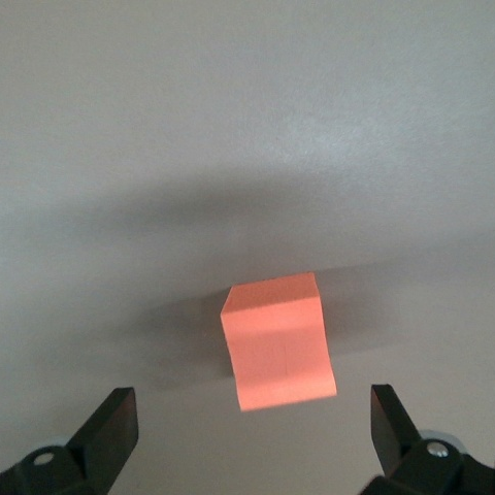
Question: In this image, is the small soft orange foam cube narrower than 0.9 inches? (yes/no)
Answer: No.

